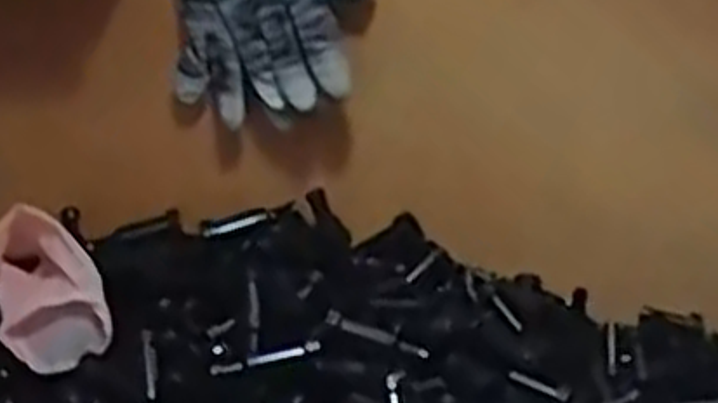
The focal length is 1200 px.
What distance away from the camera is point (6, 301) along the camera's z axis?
32.53 inches

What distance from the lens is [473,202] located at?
792 mm

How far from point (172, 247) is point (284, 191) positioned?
86mm

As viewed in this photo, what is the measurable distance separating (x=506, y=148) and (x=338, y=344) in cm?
17.0

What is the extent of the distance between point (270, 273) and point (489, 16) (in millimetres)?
216

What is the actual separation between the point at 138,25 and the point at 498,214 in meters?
0.274

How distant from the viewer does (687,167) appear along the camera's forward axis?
792 mm

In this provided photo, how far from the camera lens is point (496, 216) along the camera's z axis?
794mm

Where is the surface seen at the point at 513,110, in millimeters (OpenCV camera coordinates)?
(98, -58, 767)

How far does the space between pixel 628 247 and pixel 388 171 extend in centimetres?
16.6

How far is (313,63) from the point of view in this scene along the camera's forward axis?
751mm

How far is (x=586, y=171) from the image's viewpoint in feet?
2.572

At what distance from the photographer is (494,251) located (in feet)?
2.630

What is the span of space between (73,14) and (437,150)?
0.856 ft

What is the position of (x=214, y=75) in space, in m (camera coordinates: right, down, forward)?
(-0.095, -0.083, 0.793)

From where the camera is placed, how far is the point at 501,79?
75.9cm

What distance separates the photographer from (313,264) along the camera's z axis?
0.792m

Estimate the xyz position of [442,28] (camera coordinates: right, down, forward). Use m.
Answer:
(0.052, -0.108, 0.752)
